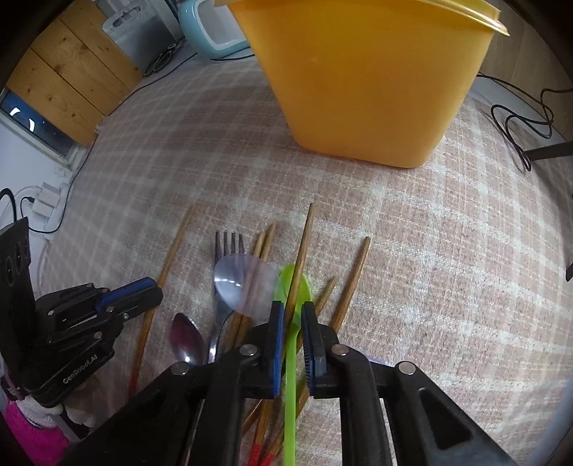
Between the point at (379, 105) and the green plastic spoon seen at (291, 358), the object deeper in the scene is the green plastic spoon seen at (291, 358).
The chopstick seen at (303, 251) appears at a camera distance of 0.14 m.
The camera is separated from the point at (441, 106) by 0.08 m.
